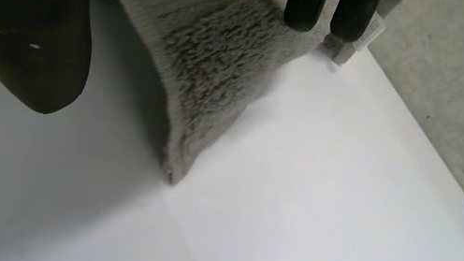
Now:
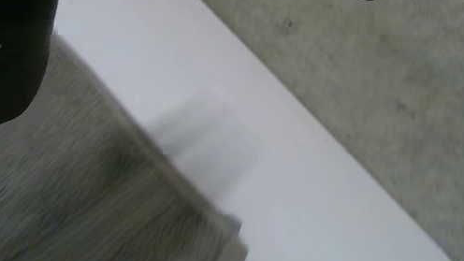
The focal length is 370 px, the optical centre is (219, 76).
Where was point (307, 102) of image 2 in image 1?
[392, 76]
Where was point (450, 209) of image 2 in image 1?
out of view
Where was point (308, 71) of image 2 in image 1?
[401, 46]
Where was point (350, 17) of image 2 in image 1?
out of view
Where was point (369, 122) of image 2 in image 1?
[453, 106]
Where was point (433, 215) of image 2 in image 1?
out of view
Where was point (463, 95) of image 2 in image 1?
out of view
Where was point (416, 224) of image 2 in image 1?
out of view
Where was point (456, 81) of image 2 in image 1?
out of view
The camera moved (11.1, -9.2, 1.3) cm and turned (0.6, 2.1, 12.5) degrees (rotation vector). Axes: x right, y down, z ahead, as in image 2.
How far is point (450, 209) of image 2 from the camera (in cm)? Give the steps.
Same point in image 1: out of view, so can't triangulate
Estimated depth ≈ 52.1 cm
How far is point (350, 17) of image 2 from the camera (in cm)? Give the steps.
Same point in image 1: out of view, so can't triangulate
Estimated depth ≈ 52.8 cm
